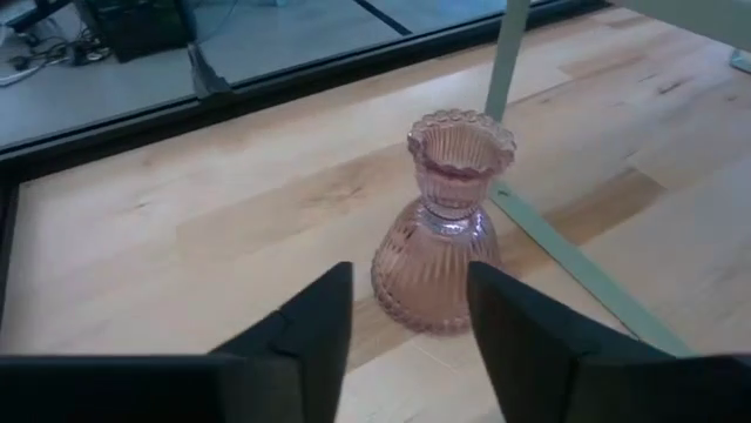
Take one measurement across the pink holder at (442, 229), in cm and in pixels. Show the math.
Physical size ≈ 10.9 cm
Edges: (417, 331), (478, 113)
Apparent size = sqrt((478 - 417)^2 + (331 - 113)^2) = 226 px
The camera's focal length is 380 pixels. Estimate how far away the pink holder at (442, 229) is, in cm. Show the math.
Depth = focal length * physical size / apparent size = 380 * 10.9 / 226 = 18.3 cm
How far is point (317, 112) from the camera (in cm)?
32.1
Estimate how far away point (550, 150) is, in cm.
28.5
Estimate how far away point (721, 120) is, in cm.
31.1
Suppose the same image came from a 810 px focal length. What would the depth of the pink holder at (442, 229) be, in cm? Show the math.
Depth = focal length * physical size / apparent size = 810 * 10.9 / 226 = 39.1 cm
